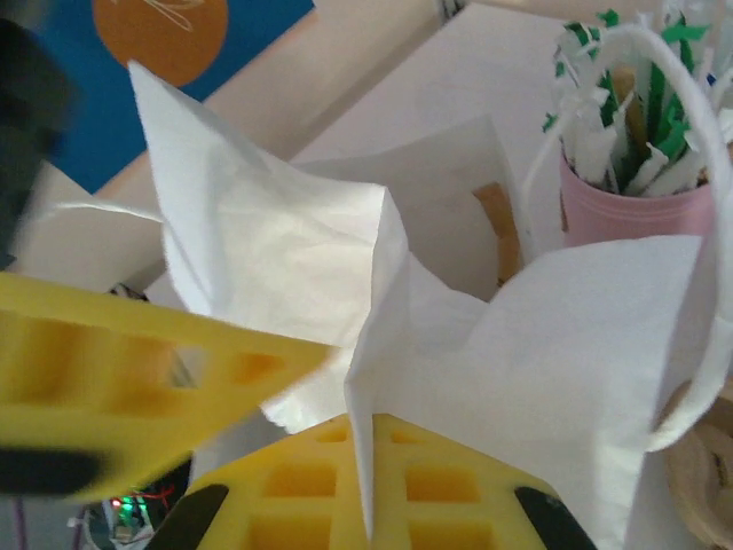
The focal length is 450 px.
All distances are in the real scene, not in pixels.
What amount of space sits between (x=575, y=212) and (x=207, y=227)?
0.909ft

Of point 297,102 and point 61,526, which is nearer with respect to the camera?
point 61,526

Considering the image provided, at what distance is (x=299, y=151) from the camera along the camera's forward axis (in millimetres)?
744

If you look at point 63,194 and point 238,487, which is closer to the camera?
point 238,487

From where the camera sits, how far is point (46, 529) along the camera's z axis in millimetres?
496

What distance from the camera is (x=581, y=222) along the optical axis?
33.4 centimetres

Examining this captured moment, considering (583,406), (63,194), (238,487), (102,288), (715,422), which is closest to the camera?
(238,487)

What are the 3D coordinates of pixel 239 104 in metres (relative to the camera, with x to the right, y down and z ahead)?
(-0.184, -0.252, 0.663)

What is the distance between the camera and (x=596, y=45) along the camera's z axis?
27.2cm

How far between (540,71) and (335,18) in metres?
0.316

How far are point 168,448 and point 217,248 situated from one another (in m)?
0.107

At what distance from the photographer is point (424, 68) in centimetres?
69.9

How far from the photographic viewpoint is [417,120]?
2.092 ft

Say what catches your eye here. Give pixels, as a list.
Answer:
- white paper bag (276,264)

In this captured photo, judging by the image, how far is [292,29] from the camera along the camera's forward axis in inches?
25.66

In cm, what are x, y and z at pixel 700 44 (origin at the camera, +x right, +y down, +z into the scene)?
(18.5, -12.7, 24.6)

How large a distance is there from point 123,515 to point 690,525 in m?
0.497

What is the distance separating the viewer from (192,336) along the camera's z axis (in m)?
0.063
